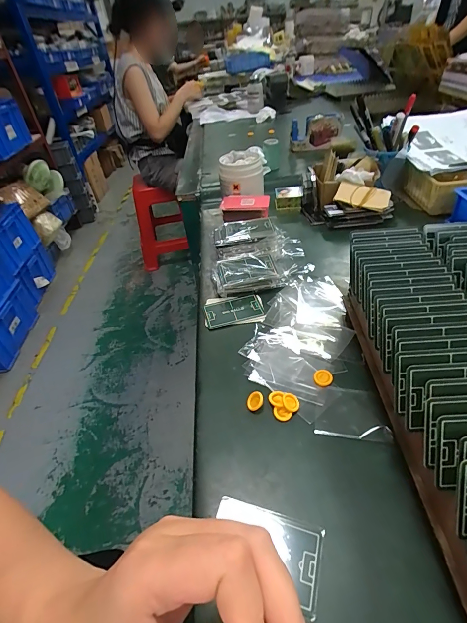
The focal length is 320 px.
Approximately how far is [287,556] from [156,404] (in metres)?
1.063

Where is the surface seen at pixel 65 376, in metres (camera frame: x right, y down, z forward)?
(-0.728, 0.282, 1.396)

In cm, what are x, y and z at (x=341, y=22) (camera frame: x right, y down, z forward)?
(68.7, -184.0, 205.6)

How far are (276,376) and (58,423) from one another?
1157 millimetres

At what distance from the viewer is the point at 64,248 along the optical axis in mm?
2189

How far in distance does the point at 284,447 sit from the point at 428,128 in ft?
2.674

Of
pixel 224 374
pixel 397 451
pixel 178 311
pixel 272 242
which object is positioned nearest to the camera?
pixel 397 451

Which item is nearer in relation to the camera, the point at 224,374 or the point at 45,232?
the point at 224,374

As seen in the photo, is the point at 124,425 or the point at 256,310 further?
the point at 124,425

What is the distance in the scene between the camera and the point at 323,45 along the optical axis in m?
2.077

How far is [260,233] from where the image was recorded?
546 mm

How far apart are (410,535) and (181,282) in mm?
1651

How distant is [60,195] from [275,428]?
96.20 inches

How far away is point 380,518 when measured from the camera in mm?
270

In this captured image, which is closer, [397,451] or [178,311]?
[397,451]

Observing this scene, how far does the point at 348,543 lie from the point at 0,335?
63.57 inches

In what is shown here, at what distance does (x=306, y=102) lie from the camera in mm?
1448

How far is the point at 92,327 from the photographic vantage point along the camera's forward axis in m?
1.658

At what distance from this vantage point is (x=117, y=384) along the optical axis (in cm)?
134.2

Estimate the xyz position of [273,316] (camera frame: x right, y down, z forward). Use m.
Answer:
(0.057, 0.007, 0.453)

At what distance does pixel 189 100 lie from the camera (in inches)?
63.00

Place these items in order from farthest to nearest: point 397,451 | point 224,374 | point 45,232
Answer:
point 45,232 → point 224,374 → point 397,451

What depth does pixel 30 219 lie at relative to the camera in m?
1.959
